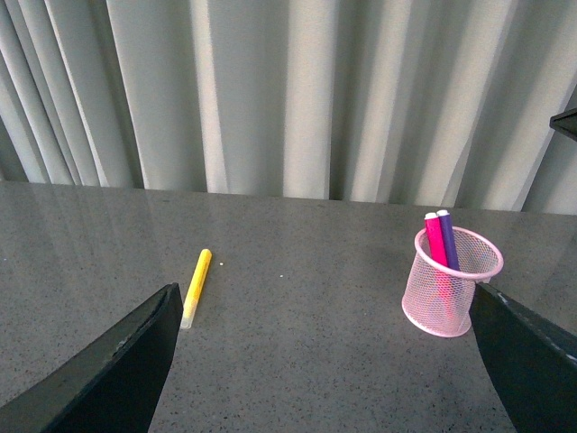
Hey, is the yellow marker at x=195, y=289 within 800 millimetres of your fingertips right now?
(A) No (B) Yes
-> (B)
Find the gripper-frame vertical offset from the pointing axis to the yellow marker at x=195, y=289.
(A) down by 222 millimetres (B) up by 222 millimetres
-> (A)
